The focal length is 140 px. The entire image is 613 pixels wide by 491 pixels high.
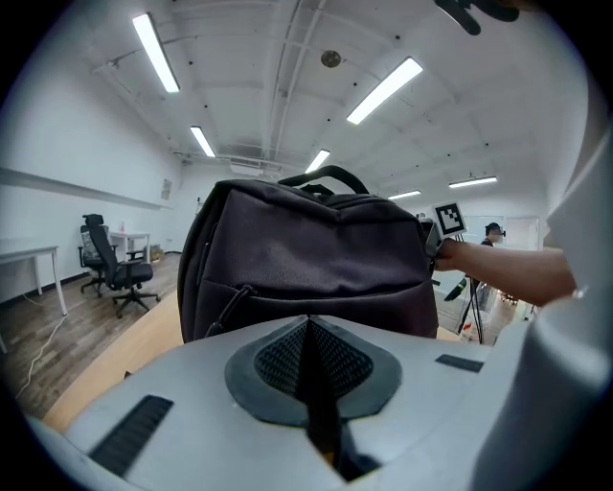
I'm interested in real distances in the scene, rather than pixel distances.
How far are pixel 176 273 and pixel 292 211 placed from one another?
3.62 metres

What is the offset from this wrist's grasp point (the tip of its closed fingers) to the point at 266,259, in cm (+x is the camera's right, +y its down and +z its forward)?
(-4.6, -4.0, 2.4)

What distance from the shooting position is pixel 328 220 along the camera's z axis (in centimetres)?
16.4

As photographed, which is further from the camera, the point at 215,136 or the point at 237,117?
the point at 215,136

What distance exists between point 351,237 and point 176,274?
3601 millimetres

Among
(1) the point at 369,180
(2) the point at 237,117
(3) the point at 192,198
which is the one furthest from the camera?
(1) the point at 369,180

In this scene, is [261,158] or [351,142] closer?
[351,142]

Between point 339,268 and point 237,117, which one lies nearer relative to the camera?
point 339,268

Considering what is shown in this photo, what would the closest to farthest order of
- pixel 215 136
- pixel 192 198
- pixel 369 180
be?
1. pixel 215 136
2. pixel 192 198
3. pixel 369 180

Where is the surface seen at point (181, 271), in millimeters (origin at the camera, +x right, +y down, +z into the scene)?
(-138, 29, 129)

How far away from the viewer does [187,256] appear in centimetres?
13.1

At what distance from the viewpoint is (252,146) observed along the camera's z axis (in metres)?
3.43

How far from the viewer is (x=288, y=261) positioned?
13.8cm

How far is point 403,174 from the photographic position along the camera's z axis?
4.13 meters

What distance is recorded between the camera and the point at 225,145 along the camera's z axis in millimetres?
3279

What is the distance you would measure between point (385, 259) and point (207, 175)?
5.44 metres

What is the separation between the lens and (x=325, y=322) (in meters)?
0.10

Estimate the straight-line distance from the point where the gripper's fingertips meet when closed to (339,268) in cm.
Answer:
5.4

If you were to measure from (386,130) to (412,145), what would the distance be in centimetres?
85.9

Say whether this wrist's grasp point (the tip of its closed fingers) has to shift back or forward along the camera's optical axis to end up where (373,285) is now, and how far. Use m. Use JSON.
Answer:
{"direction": "forward", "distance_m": 0.031}

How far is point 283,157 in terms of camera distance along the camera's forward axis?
4.13 metres

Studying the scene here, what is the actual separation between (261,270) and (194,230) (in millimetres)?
89

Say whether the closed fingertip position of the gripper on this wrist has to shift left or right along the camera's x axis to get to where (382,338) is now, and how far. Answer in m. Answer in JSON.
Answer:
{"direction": "right", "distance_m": 0.034}

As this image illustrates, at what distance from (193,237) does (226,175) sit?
5142 millimetres

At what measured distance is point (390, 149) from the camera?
3111mm

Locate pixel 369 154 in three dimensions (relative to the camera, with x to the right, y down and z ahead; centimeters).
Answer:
(178.2, -259.3, 358.0)

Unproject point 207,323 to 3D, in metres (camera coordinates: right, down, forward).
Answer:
(-0.092, 0.073, 0.109)
